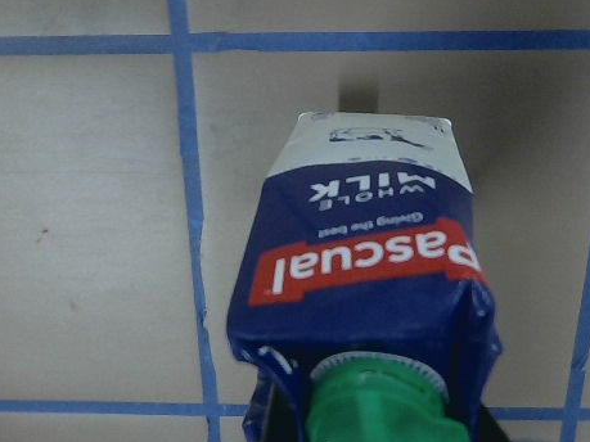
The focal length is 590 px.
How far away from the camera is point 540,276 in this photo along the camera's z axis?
1.157 feet

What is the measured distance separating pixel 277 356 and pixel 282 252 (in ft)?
0.10

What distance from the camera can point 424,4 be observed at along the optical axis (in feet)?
0.99

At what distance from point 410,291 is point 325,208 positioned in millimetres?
42

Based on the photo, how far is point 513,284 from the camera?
356 millimetres

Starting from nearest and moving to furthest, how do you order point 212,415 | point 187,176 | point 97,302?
point 187,176
point 97,302
point 212,415

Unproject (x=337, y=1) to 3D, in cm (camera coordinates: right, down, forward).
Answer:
(2.2, -11.5, 30.5)

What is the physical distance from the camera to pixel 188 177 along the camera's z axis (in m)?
0.35

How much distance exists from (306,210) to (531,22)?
0.680 feet

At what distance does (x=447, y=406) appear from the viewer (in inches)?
5.10

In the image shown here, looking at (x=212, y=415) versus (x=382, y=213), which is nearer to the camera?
(x=382, y=213)

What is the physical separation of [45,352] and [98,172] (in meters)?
0.14

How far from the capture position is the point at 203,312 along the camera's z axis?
0.38m

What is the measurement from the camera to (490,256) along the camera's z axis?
35.1cm

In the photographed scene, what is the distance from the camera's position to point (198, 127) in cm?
33.8

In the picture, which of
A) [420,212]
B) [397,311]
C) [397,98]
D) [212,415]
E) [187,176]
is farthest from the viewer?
[212,415]

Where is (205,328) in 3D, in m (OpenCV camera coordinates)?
(-0.057, 0.068, 0.387)

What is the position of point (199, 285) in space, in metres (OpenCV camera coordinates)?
(-0.059, 0.040, 0.376)

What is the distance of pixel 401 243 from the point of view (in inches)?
5.52

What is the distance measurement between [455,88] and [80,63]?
20.6cm

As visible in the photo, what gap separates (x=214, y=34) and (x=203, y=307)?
0.17 metres

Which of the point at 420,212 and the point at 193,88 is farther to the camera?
the point at 193,88

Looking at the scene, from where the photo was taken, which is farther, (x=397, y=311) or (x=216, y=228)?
(x=216, y=228)
